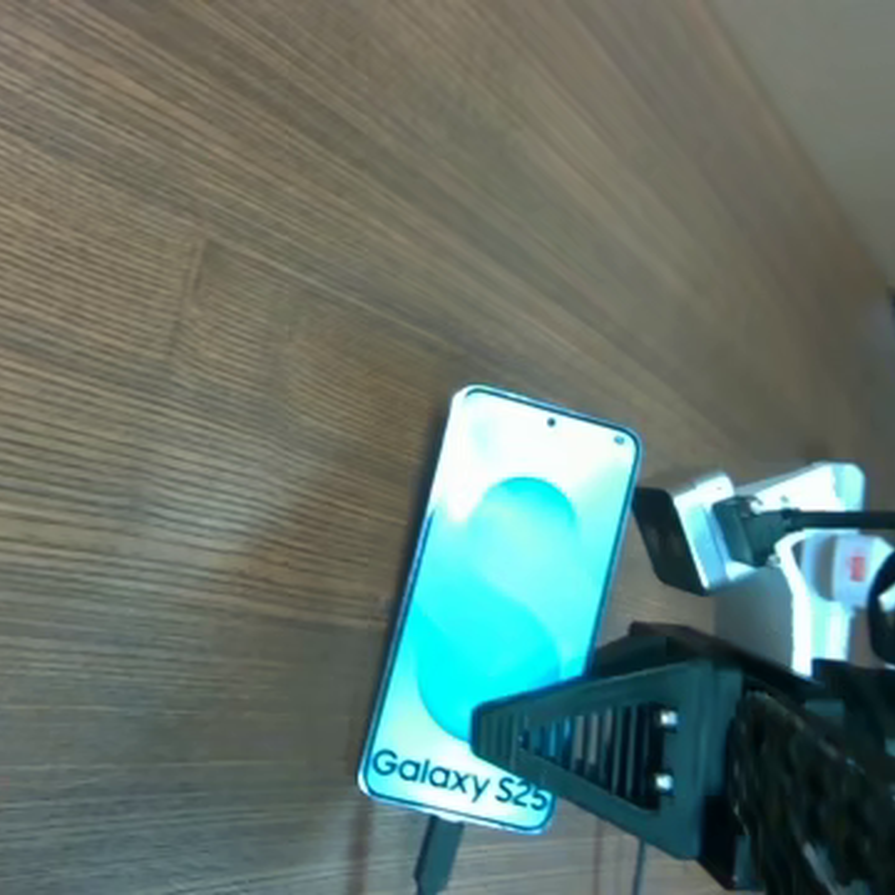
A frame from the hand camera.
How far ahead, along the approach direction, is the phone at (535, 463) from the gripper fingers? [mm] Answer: around 182 mm
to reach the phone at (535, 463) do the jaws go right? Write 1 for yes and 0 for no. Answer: 1
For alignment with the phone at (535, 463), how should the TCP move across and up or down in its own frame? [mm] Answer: right: 59 mm, then down: 57 mm
